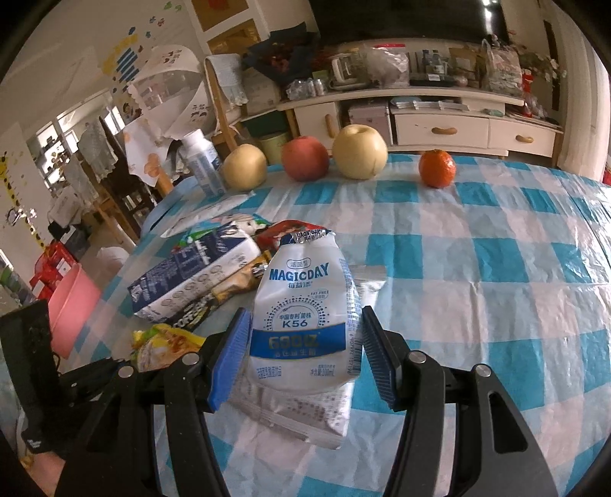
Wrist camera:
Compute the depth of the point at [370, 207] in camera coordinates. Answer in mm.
274 mm

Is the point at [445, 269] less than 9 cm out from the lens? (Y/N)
N

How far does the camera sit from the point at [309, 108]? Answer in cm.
113.4 cm

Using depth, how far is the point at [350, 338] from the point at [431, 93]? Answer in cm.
131.9 cm

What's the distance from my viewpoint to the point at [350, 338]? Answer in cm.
10.0 cm

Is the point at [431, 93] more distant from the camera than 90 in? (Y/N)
N

